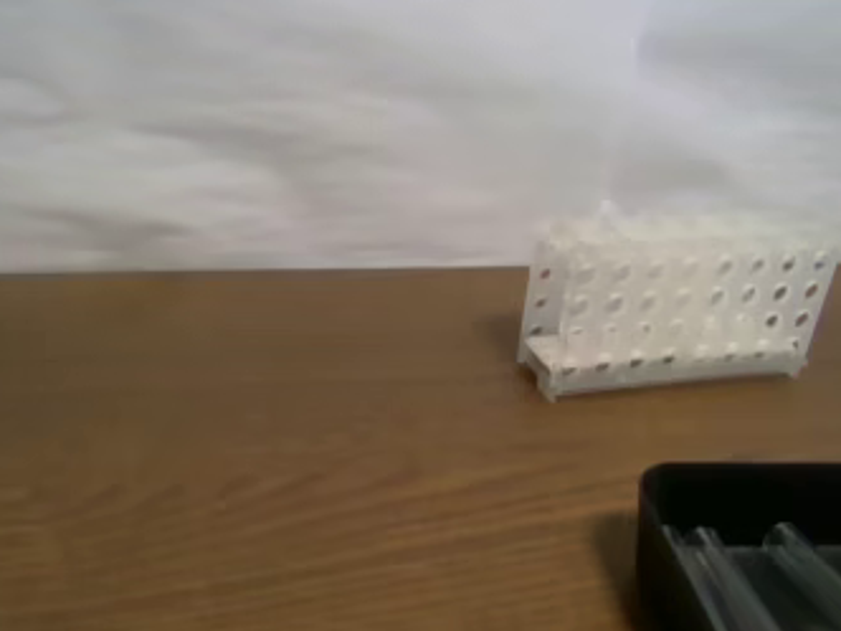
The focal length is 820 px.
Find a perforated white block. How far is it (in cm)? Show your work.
Position in the image: (672, 300)
Endpoints: (525, 309), (819, 309)
Size in the image = 819 − 525 = 294 px
True size ≈ 18.2 cm
Depth = focal length × true size / size in the image = 820 × 18.2 / 294 = 50.8 cm
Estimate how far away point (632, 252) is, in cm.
45.9
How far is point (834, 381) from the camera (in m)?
0.52
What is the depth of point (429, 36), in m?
0.56
